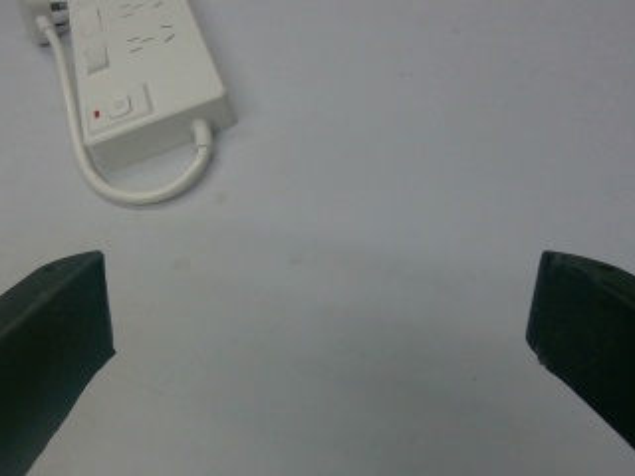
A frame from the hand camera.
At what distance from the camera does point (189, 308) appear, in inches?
Approximately 7.8 inches.
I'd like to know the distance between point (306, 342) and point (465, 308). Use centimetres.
About 6.9 centimetres, straight-line.
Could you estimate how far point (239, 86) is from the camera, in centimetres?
27.6 centimetres from the camera.
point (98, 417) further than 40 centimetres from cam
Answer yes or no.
No
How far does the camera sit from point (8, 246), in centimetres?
Roughly 22.7 centimetres from the viewpoint.
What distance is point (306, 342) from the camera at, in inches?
Roughly 7.4 inches.
